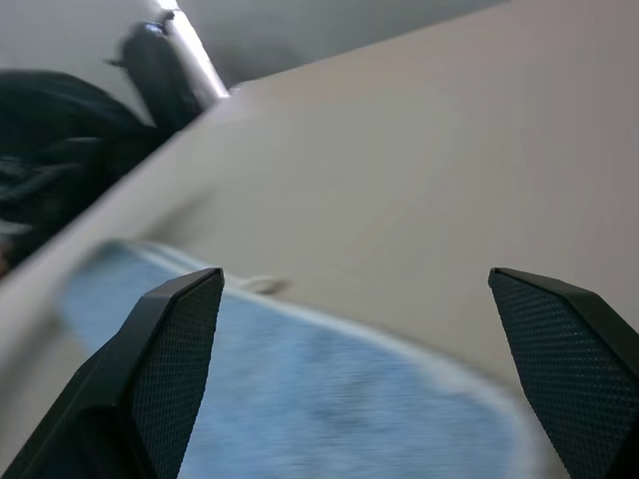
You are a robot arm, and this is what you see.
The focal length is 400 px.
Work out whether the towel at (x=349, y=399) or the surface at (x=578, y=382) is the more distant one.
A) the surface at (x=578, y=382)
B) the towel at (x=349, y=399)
B)
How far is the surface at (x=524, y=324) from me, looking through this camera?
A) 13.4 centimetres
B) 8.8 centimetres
B)
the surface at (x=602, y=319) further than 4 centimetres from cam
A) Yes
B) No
A)
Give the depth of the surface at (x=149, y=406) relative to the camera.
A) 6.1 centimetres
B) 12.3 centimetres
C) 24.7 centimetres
A)
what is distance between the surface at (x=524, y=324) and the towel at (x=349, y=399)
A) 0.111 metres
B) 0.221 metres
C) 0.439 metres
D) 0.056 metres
A)
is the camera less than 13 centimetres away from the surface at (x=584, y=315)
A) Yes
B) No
A)
